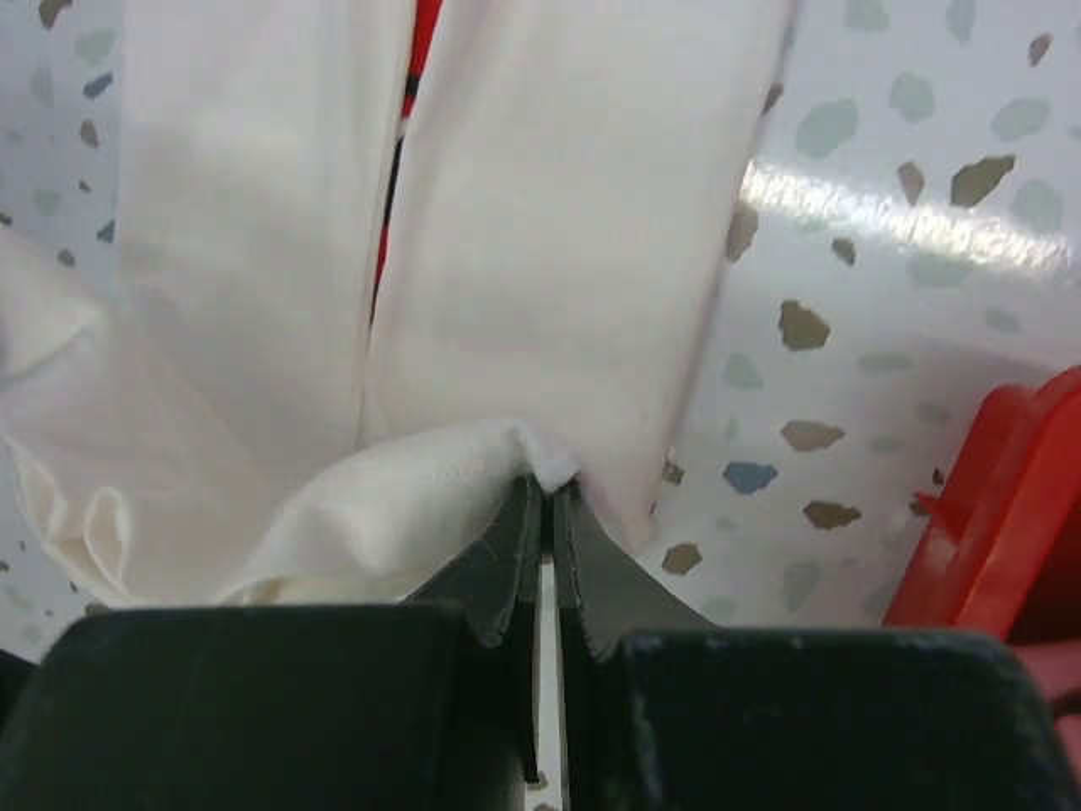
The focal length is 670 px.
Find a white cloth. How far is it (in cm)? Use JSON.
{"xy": [576, 152], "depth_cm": 23.3}
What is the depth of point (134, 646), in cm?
3.3
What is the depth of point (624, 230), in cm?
23.6
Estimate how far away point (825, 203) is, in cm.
21.9
